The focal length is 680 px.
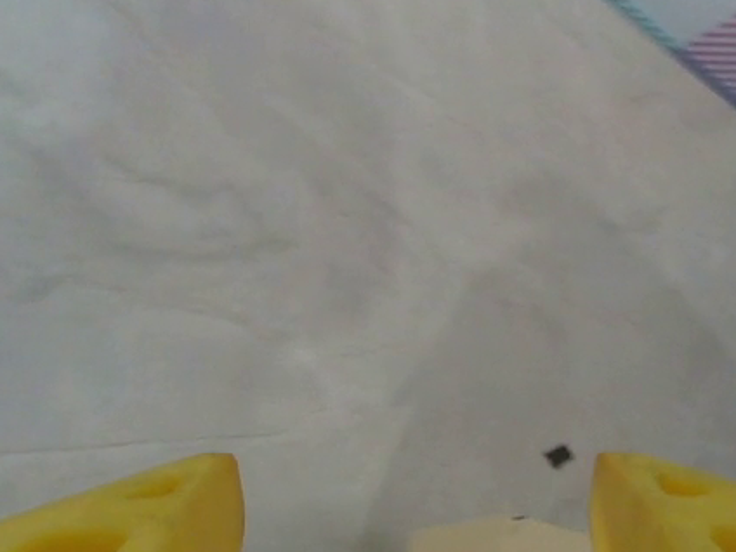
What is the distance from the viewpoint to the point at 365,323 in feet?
0.87

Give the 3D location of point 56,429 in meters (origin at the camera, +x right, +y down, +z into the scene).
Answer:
(-0.090, 0.044, 0.205)

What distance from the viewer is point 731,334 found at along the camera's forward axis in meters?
0.40

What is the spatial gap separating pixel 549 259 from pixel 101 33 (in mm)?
216

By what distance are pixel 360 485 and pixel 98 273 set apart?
11.6cm

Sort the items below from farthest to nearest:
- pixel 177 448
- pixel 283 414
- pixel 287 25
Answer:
1. pixel 287 25
2. pixel 283 414
3. pixel 177 448

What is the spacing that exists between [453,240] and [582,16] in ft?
0.62

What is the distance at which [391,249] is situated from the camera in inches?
11.03

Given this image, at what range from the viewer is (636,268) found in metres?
0.36

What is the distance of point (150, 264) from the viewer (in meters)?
0.23

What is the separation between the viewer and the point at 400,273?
280 millimetres

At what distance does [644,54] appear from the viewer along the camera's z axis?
41.6 cm

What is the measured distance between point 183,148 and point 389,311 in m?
0.10

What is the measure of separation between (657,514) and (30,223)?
0.651 feet

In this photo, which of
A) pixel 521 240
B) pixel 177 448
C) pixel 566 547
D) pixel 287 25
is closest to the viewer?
pixel 566 547

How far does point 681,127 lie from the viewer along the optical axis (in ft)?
1.37

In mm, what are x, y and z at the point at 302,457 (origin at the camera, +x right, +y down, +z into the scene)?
(-22, 63, 242)

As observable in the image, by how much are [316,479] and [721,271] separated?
294 millimetres

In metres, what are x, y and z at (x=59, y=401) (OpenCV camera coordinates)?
(-0.090, 0.037, 0.207)

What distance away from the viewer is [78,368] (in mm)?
211

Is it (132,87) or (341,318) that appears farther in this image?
(341,318)

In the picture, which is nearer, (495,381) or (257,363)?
(257,363)

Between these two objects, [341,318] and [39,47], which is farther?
[341,318]
